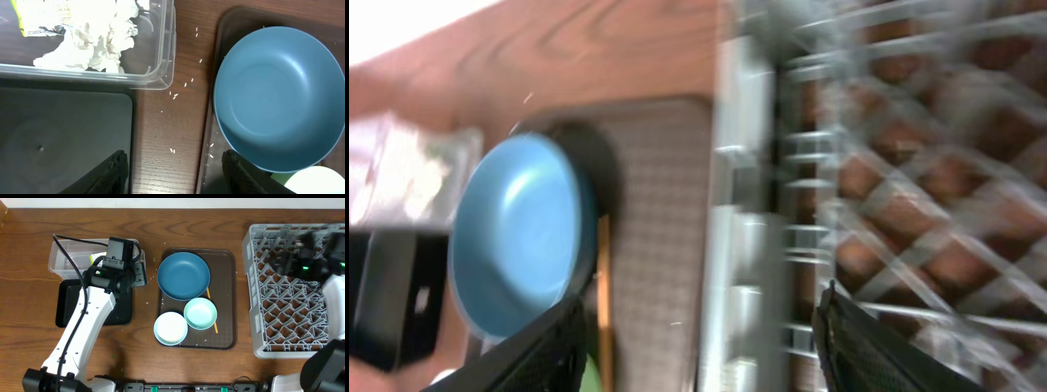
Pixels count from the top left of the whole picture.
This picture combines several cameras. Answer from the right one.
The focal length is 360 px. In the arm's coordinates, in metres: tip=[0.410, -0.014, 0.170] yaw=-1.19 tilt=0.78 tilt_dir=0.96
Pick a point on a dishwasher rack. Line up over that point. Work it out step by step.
Dishwasher rack: pixel (894, 130)
Where the gripper would land: (813, 291)
Offset right in the picture ≈ 0.058 m
Offset up in the picture ≈ 0.105 m
Picture right, in the arm's axes = (cos(yaw), sin(yaw)) = (cos(-1.19), sin(-1.19)) = (0.372, -0.928)
Picture up, in the arm's axes = (-sin(yaw), cos(yaw)) = (0.928, 0.372)
Move = offset right * picture right + offset up * picture up = 0.058 * (0.372, -0.928) + 0.105 * (0.928, 0.372) = (0.119, -0.015) m
New position = tip + move = (0.410, -0.014) + (0.119, -0.015) = (0.529, -0.029) m
Distance to move = sqrt(0.119^2 + (-0.015)^2) = 0.120 m
Lined up before moving (within 0.02 m)? 0.120 >= 0.02, so no
